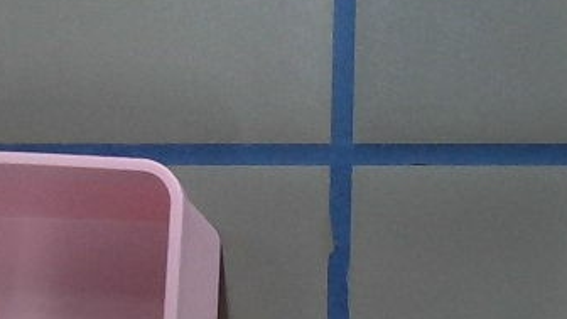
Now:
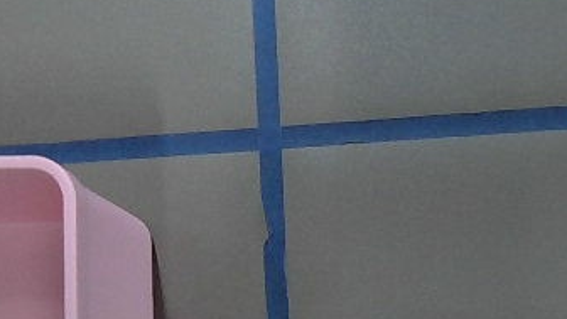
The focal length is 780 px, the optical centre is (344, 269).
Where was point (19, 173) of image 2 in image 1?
[125, 174]
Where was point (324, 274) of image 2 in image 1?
[386, 289]
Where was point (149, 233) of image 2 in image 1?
[218, 239]
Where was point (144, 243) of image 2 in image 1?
[215, 248]
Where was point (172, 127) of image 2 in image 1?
[247, 137]
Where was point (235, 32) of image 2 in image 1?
[314, 51]
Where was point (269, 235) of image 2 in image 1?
[334, 248]
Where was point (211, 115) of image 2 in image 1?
[286, 129]
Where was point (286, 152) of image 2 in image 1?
[356, 169]
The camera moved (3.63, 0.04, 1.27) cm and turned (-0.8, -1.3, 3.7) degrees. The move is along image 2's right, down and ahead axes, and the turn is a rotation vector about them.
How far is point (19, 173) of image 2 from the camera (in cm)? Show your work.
Match in image 1: (125, 174)
Lens distortion: small
With the camera's turn undone = (125, 174) rotated by (0.8, 1.3, -3.7) degrees = (138, 177)
Parallax in x = 138 - 19 = 119 px
Pixels from centre = 138 - 344 = -206 px
Depth = (focal length * move right - pixels from centre * move ahead) / parallax = (780 * 3.63 - (-206) * 1.27) / 119 = (2831.4 - (-261.62)) / 119 = 3093.02 / 119 = 26.0 cm
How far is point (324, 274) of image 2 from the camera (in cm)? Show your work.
Match in image 1: (386, 289)
Lens distortion: small
With the camera's turn undone = (386, 289) rotated by (0.8, 1.3, -3.7) degrees = (405, 275)
Parallax in x = 405 - 324 = 81 px
Pixels from centre = 405 - 344 = 61 px
Depth = (focal length * move right - pixels from centre * move ahead) / parallax = (780 * 3.63 - 61 * 1.27) / 81 = (2831.4 - 77.47) / 81 = 2753.93 / 81 = 34.0 cm
